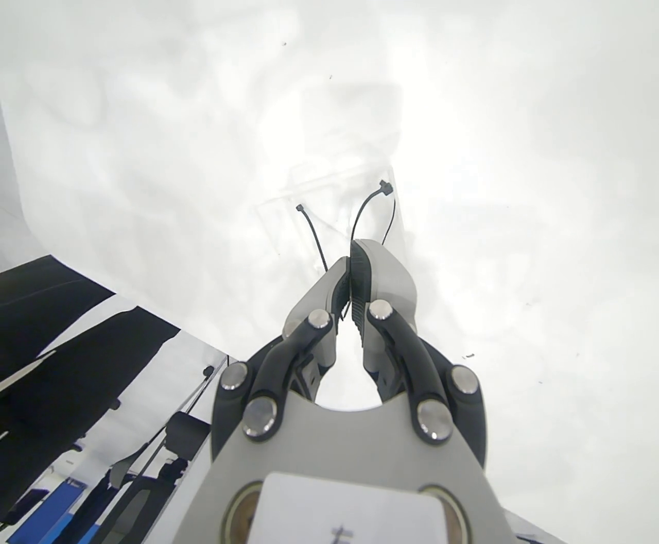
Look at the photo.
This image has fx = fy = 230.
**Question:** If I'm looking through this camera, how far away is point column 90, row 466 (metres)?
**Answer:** approximately 2.569 m

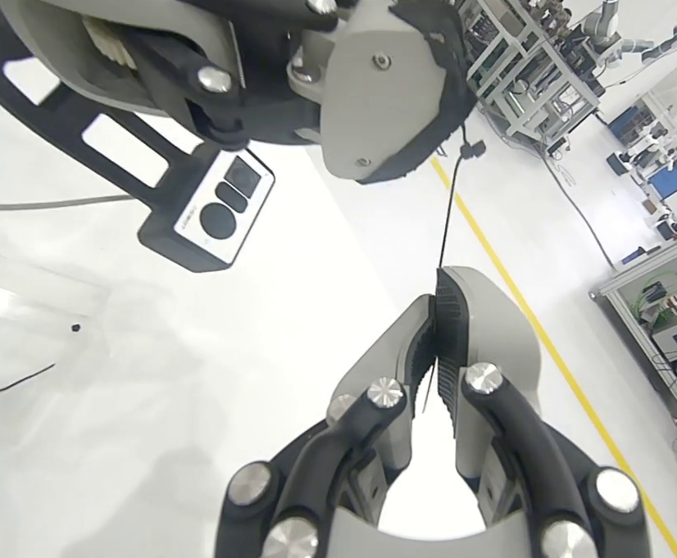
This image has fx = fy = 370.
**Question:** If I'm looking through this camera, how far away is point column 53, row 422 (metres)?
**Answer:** approximately 0.280 m

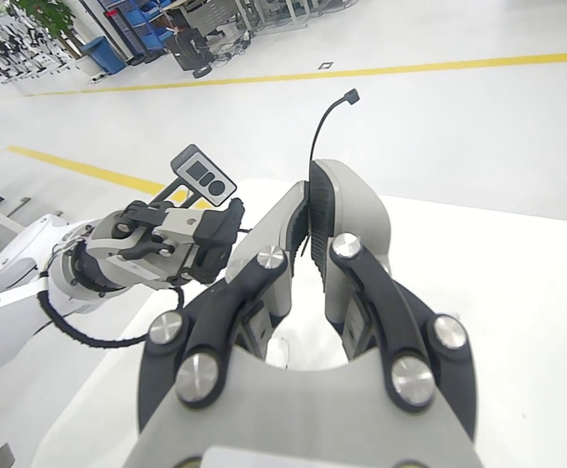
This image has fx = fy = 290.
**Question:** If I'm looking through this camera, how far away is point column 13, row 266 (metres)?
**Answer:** approximately 0.301 m

